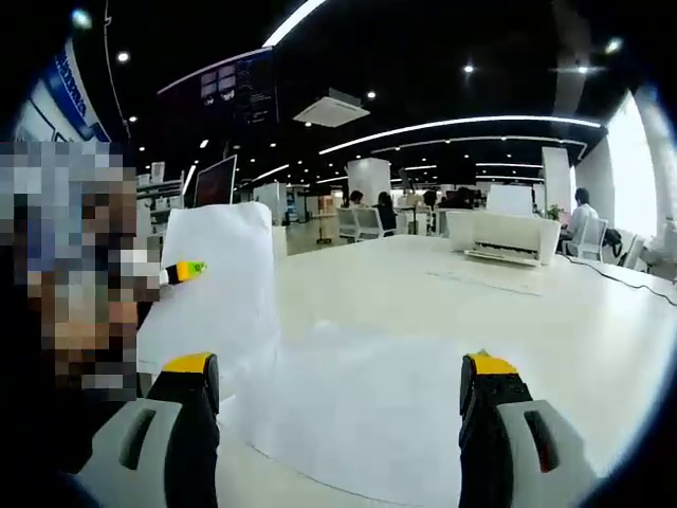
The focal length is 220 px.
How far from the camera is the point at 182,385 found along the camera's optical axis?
0.209 feet

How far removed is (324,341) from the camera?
26.2cm

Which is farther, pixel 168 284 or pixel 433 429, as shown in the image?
pixel 168 284

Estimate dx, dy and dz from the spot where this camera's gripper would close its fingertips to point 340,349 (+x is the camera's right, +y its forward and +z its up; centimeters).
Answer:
(-1.0, 11.6, -5.2)

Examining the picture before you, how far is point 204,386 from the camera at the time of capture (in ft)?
0.224

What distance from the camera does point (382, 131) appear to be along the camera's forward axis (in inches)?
162.64

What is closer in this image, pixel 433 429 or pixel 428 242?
pixel 433 429

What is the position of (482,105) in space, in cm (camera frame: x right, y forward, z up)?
(246.2, 253.9, 260.1)

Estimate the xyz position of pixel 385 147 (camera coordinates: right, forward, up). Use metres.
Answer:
(1.156, 4.978, 2.721)

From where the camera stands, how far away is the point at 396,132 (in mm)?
4051

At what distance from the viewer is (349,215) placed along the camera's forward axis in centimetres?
365.2

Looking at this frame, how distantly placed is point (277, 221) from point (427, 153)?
4.250 metres

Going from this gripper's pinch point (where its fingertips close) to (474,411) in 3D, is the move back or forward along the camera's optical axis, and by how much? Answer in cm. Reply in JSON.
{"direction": "back", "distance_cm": 7.0}

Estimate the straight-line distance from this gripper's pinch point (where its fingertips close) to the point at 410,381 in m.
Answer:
0.100

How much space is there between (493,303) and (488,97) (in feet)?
12.837

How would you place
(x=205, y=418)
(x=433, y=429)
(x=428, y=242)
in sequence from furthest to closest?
(x=428, y=242) > (x=433, y=429) > (x=205, y=418)

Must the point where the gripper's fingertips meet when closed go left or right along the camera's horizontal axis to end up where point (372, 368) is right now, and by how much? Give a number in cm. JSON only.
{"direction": "right", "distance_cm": 2.3}

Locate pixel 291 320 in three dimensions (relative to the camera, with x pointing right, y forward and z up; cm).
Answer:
(-7.1, 31.9, -9.4)

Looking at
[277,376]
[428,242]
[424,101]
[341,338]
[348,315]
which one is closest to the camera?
[277,376]

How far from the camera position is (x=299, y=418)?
14.4cm

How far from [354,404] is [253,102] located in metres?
0.927

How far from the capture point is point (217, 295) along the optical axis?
0.913ft

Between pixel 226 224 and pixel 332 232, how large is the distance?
479.0cm

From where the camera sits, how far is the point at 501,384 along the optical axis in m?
0.060

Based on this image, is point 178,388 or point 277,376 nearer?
point 178,388

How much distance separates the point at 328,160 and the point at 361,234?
2.571 meters

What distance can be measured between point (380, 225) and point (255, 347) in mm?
2948
